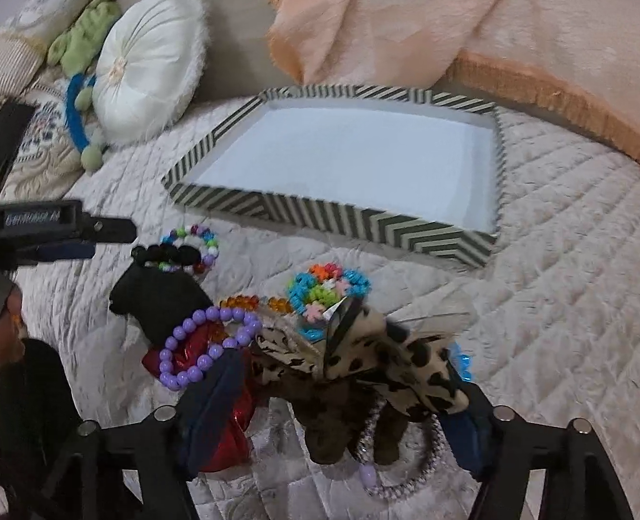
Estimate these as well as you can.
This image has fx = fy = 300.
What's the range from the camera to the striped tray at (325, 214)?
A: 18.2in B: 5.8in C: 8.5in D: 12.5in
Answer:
C
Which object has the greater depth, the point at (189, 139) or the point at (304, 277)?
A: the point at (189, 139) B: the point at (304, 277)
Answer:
A
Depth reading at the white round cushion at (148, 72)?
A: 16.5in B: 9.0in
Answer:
A
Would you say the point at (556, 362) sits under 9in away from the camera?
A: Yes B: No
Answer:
A
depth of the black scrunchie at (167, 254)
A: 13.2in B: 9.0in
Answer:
B
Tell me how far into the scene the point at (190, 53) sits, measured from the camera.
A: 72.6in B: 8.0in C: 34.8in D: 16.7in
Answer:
D
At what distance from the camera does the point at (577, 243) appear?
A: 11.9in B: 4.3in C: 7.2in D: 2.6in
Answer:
C
